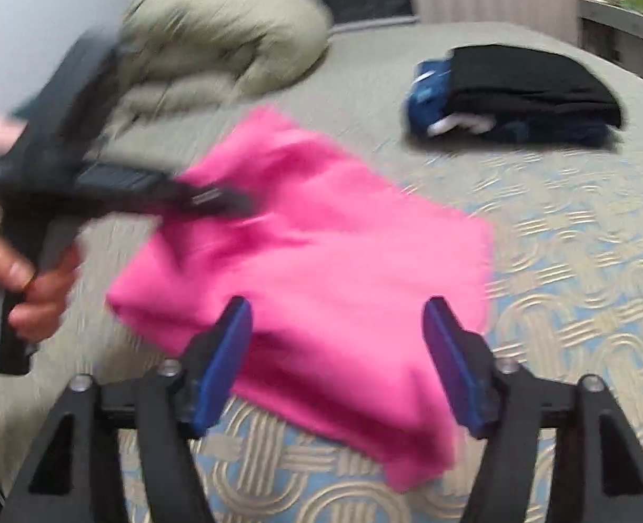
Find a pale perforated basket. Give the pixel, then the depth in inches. Not in this picture
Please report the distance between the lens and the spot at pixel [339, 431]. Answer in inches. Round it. 7 in
